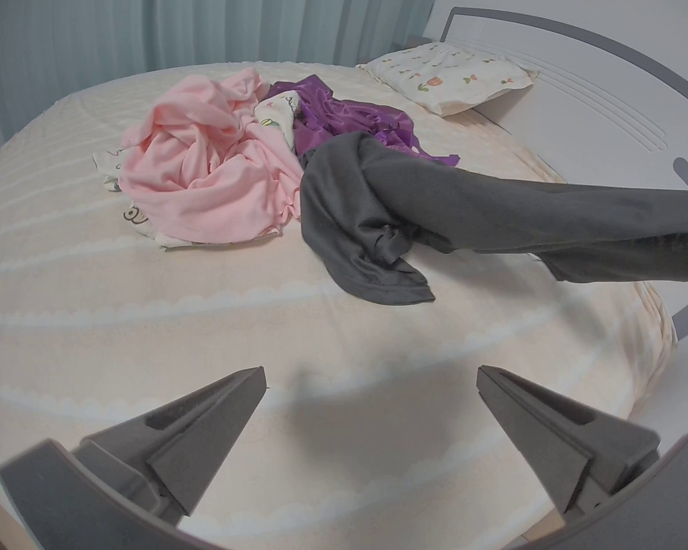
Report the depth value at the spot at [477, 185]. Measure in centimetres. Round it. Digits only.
13
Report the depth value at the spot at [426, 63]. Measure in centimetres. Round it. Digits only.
62
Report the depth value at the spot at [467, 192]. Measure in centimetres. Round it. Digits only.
14
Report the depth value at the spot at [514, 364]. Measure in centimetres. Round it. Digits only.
17
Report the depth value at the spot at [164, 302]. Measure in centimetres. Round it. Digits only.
17
